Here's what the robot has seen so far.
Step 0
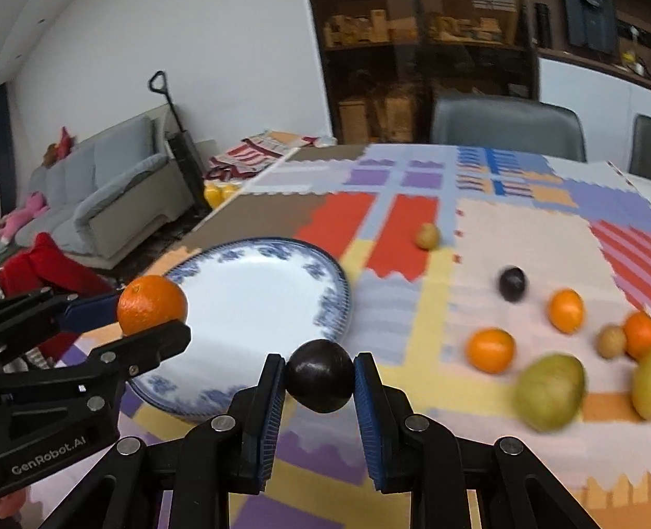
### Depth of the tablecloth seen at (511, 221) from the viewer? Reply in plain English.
Judging by eye, the tablecloth seen at (511, 221) is 340 millimeters from the camera.

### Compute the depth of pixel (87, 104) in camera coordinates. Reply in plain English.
The z-distance from the camera to pixel (87, 104) is 1961 millimeters.

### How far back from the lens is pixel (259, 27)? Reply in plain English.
The range from the camera to pixel (259, 27) is 1320 millimeters.

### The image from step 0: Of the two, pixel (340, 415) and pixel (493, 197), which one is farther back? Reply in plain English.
In terms of distance to the camera, between pixel (340, 415) and pixel (493, 197) the larger belongs to pixel (493, 197).

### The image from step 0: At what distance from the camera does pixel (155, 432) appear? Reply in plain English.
The distance from the camera to pixel (155, 432) is 188 millimeters.

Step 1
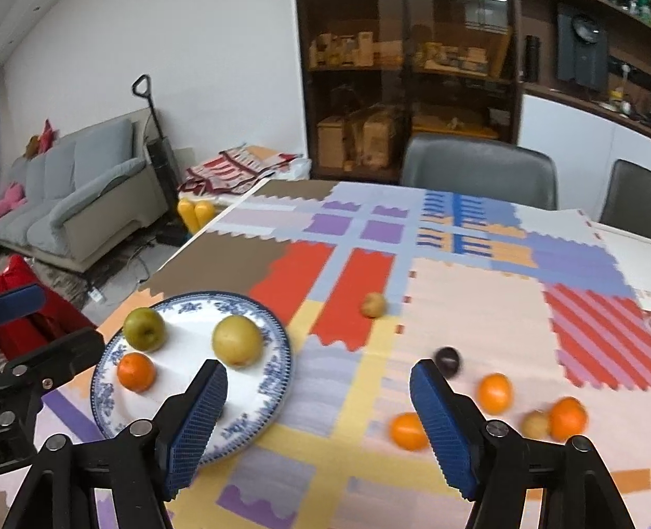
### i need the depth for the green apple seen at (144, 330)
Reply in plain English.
The green apple seen at (144, 330) appears at a camera distance of 285 millimeters.

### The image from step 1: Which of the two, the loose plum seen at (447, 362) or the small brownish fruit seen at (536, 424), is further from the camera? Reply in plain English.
Between the small brownish fruit seen at (536, 424) and the loose plum seen at (447, 362), the one that lies farther from the camera is the loose plum.

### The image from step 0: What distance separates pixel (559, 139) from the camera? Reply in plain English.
Pixel (559, 139) appears at a camera distance of 525 millimeters.

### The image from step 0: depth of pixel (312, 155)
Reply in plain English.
Looking through the camera, pixel (312, 155) is about 637 millimeters away.

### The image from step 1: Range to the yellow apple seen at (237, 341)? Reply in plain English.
The image puts the yellow apple seen at (237, 341) at a depth of 268 millimeters.

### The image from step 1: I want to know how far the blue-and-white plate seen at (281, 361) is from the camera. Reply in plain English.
The camera is separated from the blue-and-white plate seen at (281, 361) by 284 millimeters.

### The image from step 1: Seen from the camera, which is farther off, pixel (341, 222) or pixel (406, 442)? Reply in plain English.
In terms of distance to the camera, between pixel (341, 222) and pixel (406, 442) the larger belongs to pixel (341, 222).

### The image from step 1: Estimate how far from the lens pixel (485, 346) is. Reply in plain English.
Pixel (485, 346) is at a depth of 295 millimeters.

